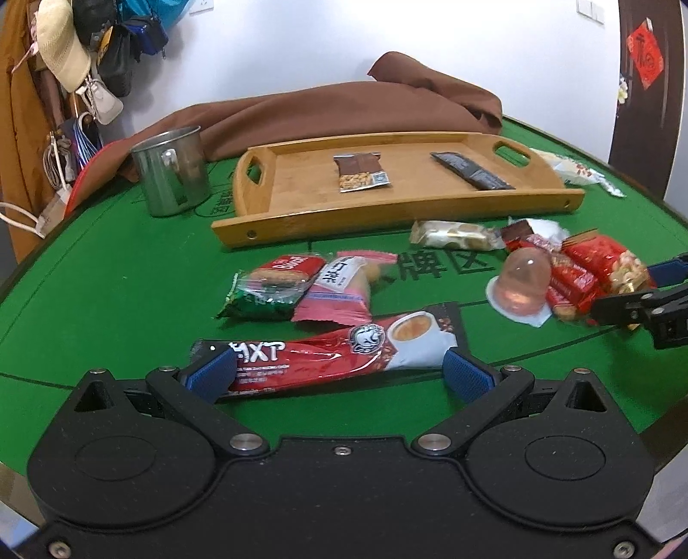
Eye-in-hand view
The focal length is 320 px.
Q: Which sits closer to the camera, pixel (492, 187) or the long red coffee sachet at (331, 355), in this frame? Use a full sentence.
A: Looking at pixel (492, 187) and the long red coffee sachet at (331, 355), what sits nearer the lens is the long red coffee sachet at (331, 355).
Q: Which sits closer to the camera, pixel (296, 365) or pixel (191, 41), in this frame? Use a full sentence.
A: Looking at pixel (296, 365) and pixel (191, 41), what sits nearer the lens is pixel (296, 365).
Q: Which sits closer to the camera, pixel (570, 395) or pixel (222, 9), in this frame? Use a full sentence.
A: Looking at pixel (570, 395) and pixel (222, 9), what sits nearer the lens is pixel (570, 395).
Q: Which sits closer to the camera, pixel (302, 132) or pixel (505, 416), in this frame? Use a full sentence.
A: Looking at pixel (302, 132) and pixel (505, 416), what sits nearer the lens is pixel (505, 416).
